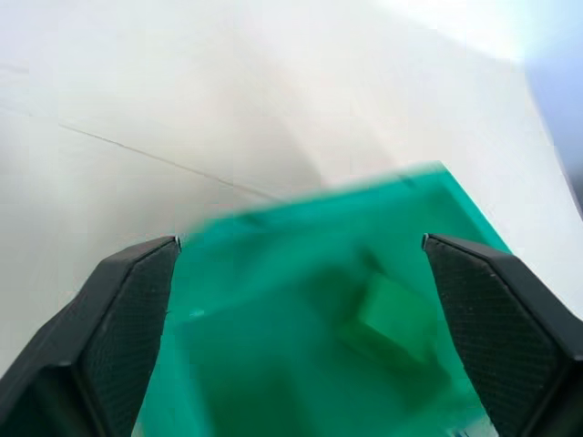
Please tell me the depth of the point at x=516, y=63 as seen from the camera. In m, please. That's 0.557 m.
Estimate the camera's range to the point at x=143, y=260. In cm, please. The camera is 7.7 cm from the point at x=143, y=260.
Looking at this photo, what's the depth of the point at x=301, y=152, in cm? The depth is 28.8 cm.
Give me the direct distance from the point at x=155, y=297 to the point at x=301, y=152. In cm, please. My estimate is 22.1 cm.
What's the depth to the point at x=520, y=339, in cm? Estimated at 6.4 cm.
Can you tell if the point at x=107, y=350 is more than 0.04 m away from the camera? yep
